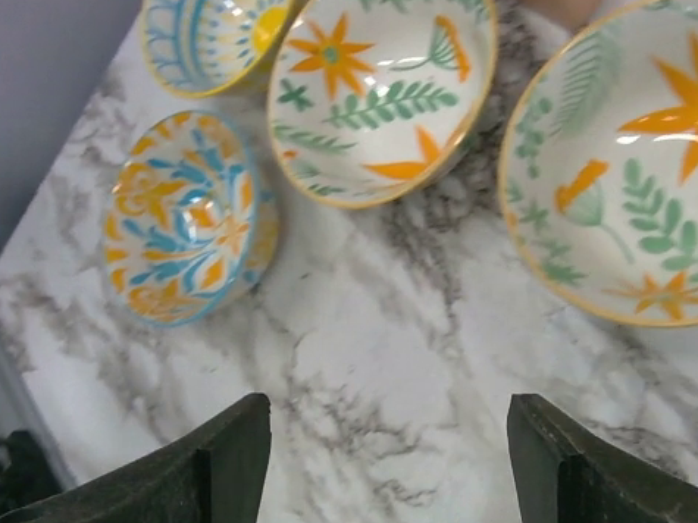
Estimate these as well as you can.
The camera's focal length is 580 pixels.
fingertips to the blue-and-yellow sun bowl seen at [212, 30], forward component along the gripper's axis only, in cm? 30.6
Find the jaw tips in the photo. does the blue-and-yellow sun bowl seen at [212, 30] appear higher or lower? higher
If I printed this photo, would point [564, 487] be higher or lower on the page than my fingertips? lower
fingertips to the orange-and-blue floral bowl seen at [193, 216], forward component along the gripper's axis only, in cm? 21.4
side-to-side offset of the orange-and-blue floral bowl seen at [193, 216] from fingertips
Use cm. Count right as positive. -13.2
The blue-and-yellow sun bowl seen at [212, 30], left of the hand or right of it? left
